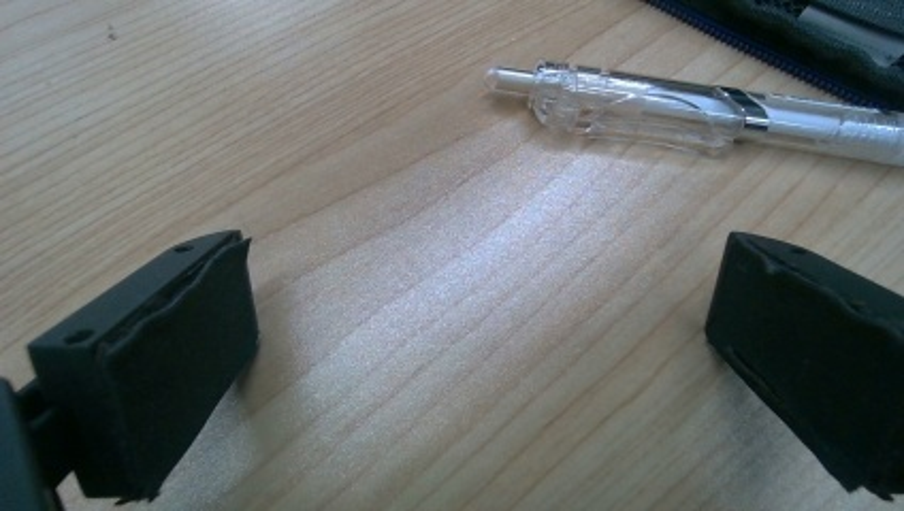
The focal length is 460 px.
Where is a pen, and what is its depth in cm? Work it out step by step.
Pixel: (591, 101)
Edges: (690, 148), (699, 87)
Span in pixels = sqrt((699 - 690)^2 + (148 - 87)^2) = 62 px
Real span ≈ 1.4 cm
Distance = focal length * real span / span in pixels = 460 * 1.4 / 62 = 10.4 cm
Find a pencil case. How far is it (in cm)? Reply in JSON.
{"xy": [830, 39], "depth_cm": 12.1}
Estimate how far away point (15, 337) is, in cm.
9.5
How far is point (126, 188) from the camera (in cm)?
10.9
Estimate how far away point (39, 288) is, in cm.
10.0
